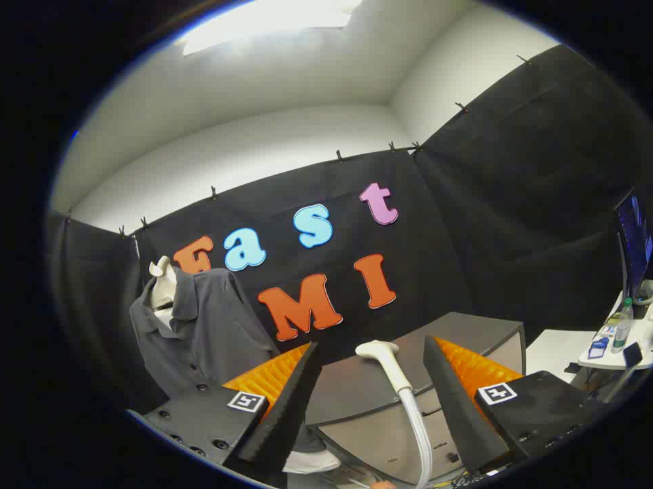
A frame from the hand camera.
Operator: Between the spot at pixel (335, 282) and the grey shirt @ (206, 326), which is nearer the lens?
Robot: the grey shirt @ (206, 326)
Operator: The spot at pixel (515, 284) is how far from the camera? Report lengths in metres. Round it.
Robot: 0.82 metres
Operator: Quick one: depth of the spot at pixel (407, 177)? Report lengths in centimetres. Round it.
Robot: 136 centimetres
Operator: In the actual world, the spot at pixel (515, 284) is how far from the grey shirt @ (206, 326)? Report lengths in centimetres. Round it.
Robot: 130 centimetres
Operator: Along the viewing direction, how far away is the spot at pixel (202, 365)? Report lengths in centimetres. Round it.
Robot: 39 centimetres
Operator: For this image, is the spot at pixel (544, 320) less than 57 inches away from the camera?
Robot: yes
